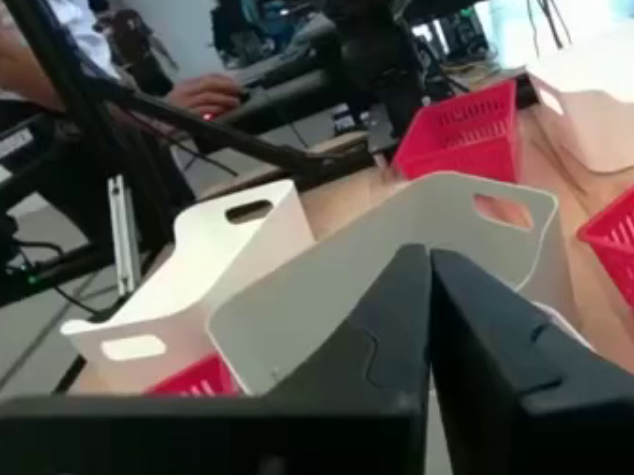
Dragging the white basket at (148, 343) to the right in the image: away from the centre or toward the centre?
toward the centre
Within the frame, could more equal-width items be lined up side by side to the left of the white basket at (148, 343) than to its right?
no
